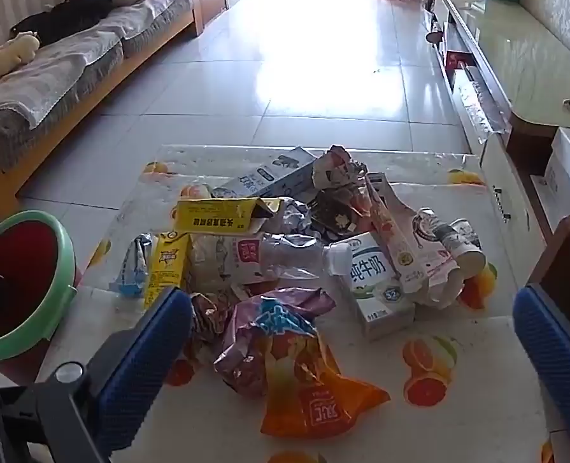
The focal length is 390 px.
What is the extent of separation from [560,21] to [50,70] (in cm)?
199.2

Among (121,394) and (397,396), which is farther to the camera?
(397,396)

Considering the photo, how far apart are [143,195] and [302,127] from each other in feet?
3.325

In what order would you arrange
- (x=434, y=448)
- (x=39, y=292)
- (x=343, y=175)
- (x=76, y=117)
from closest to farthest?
(x=434, y=448), (x=343, y=175), (x=39, y=292), (x=76, y=117)

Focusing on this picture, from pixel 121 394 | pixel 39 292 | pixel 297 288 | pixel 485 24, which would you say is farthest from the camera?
pixel 485 24

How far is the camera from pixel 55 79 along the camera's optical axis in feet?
3.935

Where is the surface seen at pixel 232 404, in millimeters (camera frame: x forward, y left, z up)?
(351, 56, -167)

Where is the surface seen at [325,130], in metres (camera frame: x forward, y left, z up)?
(1.454, -0.149, 0.382)

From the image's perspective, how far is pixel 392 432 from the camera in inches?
12.37

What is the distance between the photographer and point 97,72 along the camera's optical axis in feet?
4.695

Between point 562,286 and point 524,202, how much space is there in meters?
0.209

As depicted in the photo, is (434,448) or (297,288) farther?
(297,288)

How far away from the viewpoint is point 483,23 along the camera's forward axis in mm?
1175

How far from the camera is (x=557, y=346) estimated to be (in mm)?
75

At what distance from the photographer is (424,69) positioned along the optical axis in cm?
179.9

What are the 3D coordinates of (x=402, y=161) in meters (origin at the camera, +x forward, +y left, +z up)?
(0.574, -0.179, 0.106)

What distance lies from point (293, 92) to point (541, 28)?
1120 millimetres

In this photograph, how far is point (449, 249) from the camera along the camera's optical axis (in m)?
0.397

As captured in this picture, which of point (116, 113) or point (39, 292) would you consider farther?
point (116, 113)

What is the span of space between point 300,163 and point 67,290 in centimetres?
35.4

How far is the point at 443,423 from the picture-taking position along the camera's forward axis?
0.311 meters

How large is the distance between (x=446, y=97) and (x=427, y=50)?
1.943 ft

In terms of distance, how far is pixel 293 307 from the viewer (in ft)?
1.188
